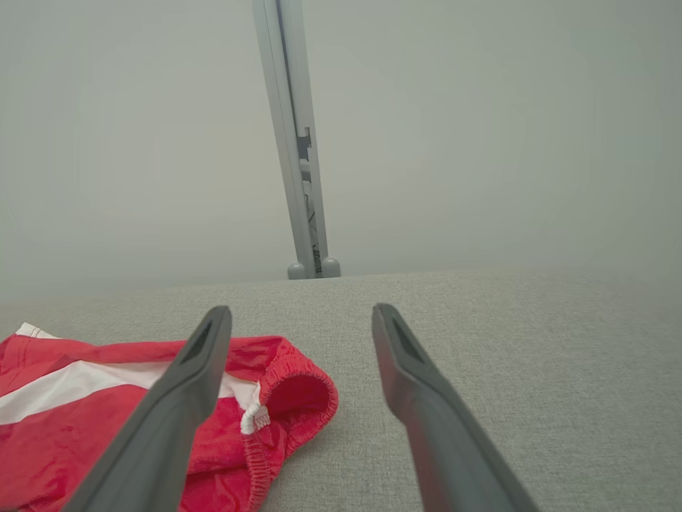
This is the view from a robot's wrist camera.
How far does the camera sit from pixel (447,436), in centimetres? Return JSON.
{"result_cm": 6.7}
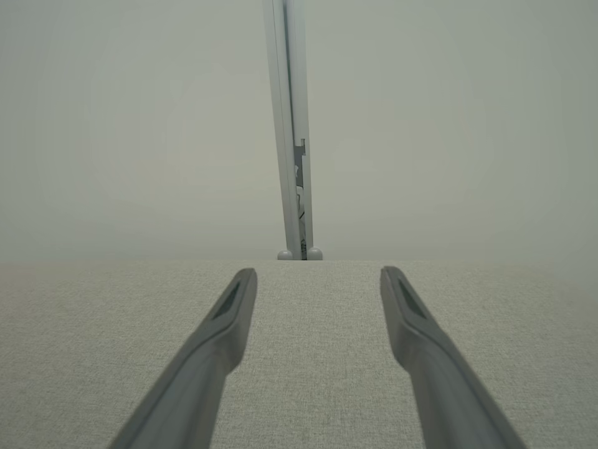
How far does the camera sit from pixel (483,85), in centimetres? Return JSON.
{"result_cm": 59.5}
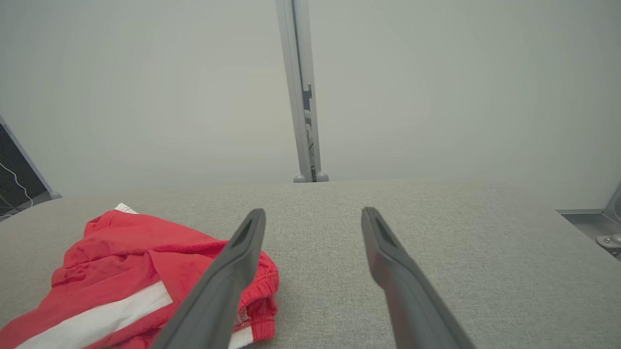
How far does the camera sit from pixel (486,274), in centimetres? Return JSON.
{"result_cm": 24.2}
